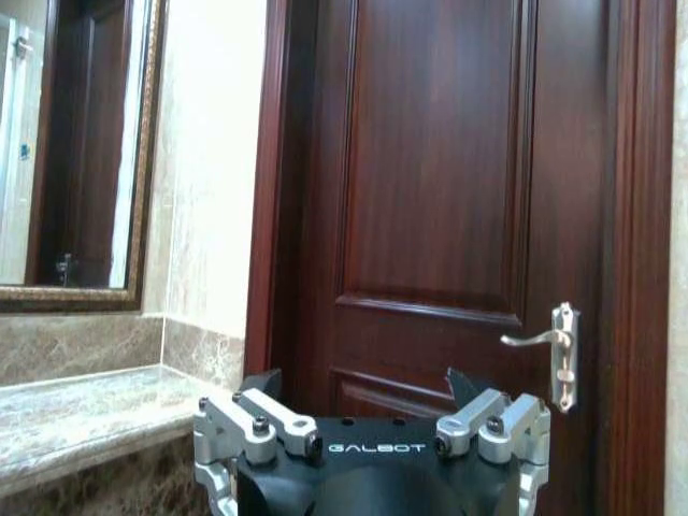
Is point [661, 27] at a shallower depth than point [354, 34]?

Yes

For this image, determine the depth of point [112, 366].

961 millimetres

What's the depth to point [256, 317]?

877 millimetres

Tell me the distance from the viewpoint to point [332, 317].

895 millimetres

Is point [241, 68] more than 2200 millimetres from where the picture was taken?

No

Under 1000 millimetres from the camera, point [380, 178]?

Yes

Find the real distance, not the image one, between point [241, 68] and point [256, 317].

556 millimetres

